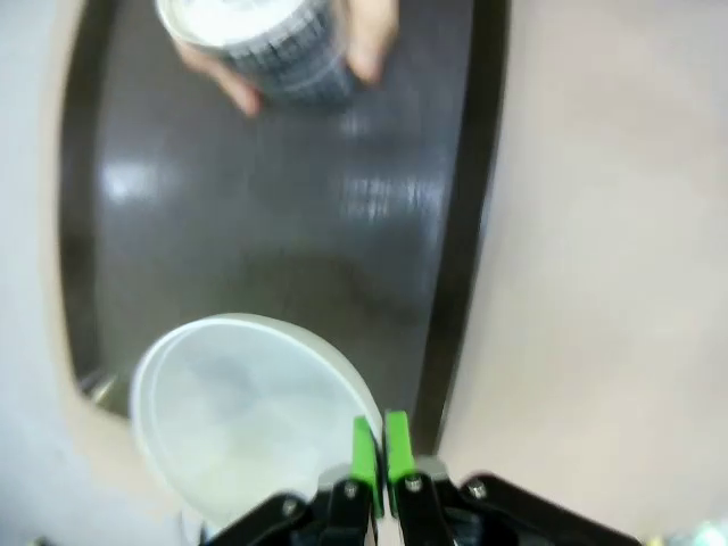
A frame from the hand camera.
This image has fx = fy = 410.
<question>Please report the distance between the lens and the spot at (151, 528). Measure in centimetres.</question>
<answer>roughly 30.3 centimeters</answer>
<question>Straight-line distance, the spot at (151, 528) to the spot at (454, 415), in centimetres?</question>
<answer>roughly 29.3 centimeters</answer>
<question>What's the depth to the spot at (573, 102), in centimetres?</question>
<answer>roughly 22.6 centimeters</answer>
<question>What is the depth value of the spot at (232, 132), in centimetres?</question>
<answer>roughly 22.3 centimeters</answer>
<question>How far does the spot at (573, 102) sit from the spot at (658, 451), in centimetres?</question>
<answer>roughly 31.8 centimeters</answer>
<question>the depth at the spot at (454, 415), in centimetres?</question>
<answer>roughly 27.3 centimeters</answer>
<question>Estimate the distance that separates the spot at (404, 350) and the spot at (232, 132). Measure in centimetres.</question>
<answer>roughly 17.0 centimeters</answer>
